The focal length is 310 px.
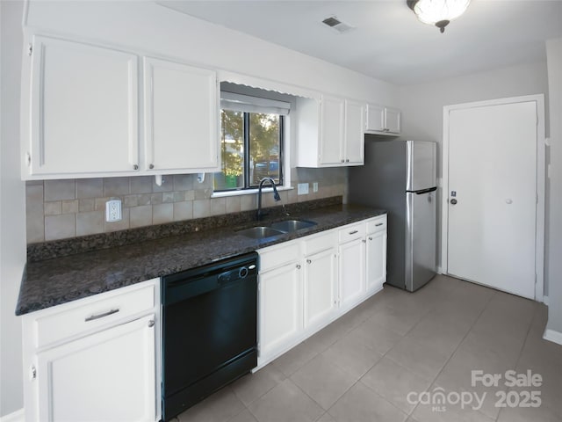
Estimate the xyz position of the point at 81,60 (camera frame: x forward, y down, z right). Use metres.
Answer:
(1.56, -0.76, -1.00)

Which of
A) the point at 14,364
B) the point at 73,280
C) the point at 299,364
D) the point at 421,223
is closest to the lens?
the point at 73,280

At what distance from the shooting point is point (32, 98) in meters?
1.44

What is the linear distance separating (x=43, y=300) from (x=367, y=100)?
3328mm

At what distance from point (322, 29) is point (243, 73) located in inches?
25.5

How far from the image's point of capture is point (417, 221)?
3.36 metres

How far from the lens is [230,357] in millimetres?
1898

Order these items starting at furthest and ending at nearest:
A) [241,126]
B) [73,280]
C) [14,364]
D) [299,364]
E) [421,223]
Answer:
[421,223] > [241,126] > [299,364] > [14,364] > [73,280]

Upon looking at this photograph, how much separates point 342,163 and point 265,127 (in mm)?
874

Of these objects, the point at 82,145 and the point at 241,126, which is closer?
the point at 82,145

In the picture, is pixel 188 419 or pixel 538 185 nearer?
pixel 188 419

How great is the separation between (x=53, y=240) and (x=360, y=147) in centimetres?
284

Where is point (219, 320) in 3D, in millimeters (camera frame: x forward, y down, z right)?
(1806, 636, -360)

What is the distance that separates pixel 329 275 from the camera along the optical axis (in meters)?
2.65

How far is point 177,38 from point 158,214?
1.15m

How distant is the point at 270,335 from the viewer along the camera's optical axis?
217cm

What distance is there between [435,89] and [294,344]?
3303 millimetres

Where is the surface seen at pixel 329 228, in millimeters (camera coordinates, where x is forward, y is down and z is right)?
(2564, 142, 403)

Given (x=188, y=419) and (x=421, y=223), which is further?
(x=421, y=223)

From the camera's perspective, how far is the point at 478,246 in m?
3.54

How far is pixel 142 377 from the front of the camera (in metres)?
1.55

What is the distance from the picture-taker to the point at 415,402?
187 centimetres

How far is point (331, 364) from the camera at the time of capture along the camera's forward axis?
221cm
